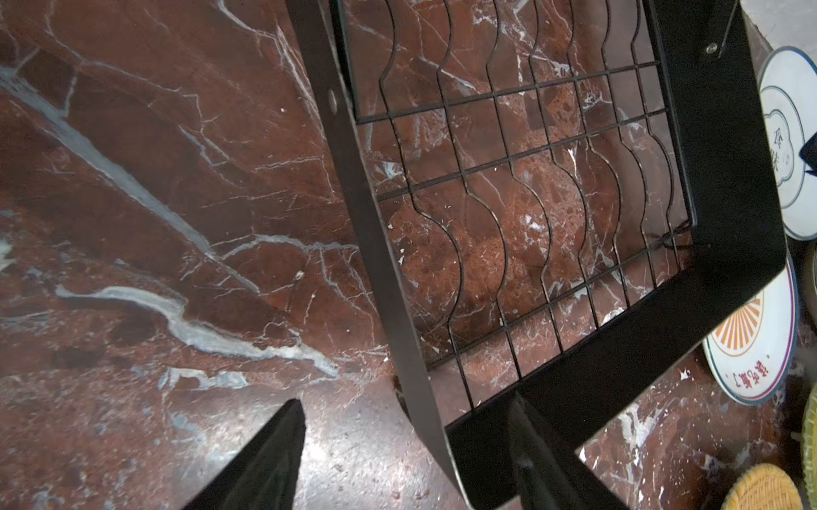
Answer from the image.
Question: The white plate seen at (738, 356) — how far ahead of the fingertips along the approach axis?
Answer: 6.1 in

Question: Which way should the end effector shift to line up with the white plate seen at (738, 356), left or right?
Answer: Right

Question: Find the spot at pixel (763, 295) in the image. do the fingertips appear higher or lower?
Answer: Lower

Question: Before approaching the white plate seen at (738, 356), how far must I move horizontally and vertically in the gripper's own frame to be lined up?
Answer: Right 13.4 in, then down 5.2 in

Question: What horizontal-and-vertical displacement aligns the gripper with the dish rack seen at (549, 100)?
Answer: Right 4.3 in, then up 3.5 in

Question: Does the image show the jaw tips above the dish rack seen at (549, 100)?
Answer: No

